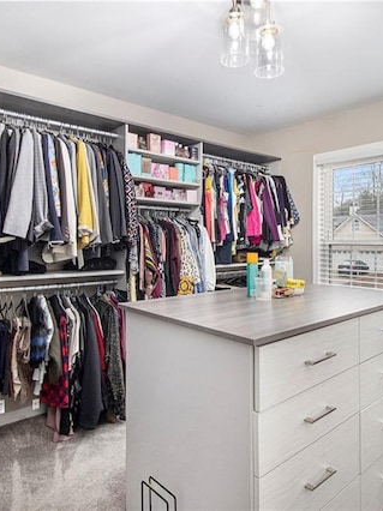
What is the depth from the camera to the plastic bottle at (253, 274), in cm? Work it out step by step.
Opposite edges: (252, 251), (252, 297)
Physical size parallel to the image plane ≈ 23.4 cm
Size in the image = 297 - 251 = 46 px
Focal length ≈ 380 px
Distance from the camera = focal length · physical size / size in the image = 380 · 23.4 / 46 = 193.3 cm
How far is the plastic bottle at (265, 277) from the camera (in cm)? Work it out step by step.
Opposite edges: (265, 258), (264, 300)
Physical size parallel to the image plane ≈ 20.9 cm
Size in the image = √((265 - 264)² + (300 - 258)²) = 42 px
Distance from the camera = focal length · physical size / size in the image = 380 · 20.9 / 42 = 189.1 cm
